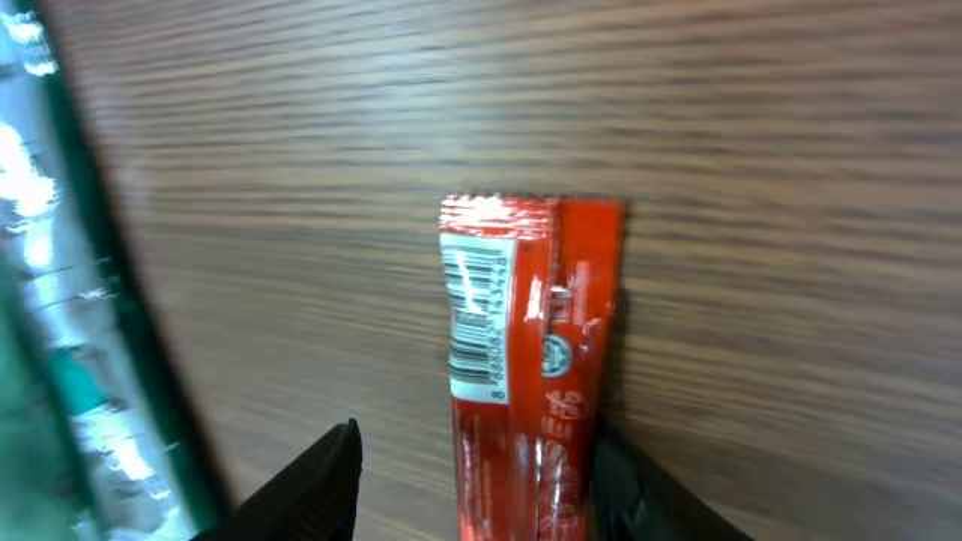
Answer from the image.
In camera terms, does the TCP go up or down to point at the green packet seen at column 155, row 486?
down
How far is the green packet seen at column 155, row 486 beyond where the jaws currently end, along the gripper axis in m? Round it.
0.04
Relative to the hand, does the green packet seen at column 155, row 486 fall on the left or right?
left
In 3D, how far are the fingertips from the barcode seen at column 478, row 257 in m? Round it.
0.04
